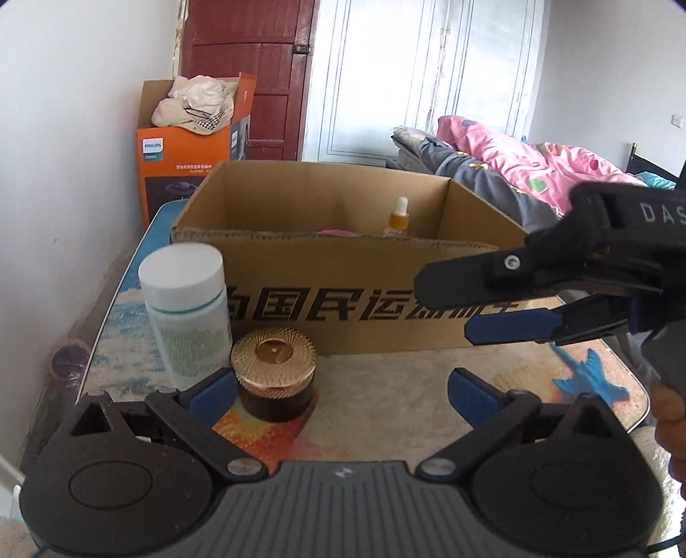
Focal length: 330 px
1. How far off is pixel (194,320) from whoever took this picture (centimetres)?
Roughly 16.9 centimetres from the viewpoint.
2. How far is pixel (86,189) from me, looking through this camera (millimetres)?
Looks like 885 millimetres.
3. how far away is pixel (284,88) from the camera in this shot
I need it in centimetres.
Depth: 181.7 centimetres.
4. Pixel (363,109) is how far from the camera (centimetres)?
Its depth is about 198.3 centimetres.
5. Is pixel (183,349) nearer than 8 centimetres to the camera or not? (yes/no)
No
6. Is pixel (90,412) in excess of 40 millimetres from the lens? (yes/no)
Yes
